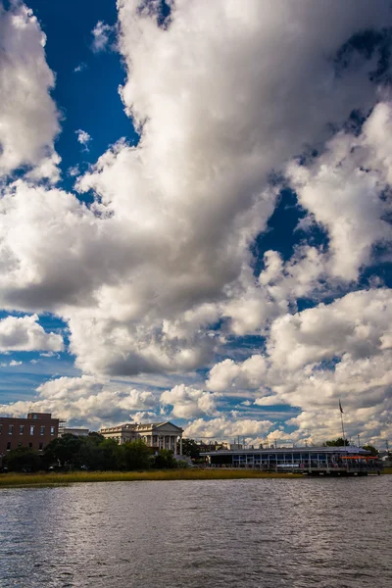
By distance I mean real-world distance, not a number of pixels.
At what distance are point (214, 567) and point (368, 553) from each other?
1261 centimetres

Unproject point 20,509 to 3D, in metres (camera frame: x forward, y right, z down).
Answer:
(61.16, -21.87, 26.74)

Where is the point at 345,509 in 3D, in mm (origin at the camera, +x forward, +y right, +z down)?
(64875, 19711, 28371)

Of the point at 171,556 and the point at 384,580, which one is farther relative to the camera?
the point at 171,556

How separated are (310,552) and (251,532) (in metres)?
8.94

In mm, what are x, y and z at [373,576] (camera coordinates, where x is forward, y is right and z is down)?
(29875, 10803, 17172)

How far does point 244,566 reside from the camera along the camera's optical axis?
31938 millimetres

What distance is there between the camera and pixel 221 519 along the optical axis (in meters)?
52.7

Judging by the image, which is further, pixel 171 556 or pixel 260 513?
pixel 260 513

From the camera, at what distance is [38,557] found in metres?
34.8

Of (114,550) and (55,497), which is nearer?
(114,550)

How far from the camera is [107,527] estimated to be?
4747 cm

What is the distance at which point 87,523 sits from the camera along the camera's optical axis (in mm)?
50000

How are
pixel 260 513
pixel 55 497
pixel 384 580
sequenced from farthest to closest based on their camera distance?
pixel 55 497, pixel 260 513, pixel 384 580

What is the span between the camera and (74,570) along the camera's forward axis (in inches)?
1228

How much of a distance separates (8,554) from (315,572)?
2158 cm

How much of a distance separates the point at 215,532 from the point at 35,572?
61.1ft

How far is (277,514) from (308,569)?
27.8m

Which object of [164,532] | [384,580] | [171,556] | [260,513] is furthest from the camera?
[260,513]

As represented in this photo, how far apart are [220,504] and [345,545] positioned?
105 ft

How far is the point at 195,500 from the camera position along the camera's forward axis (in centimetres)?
7381

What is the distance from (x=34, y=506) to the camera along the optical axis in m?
64.2

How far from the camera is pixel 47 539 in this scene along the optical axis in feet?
137
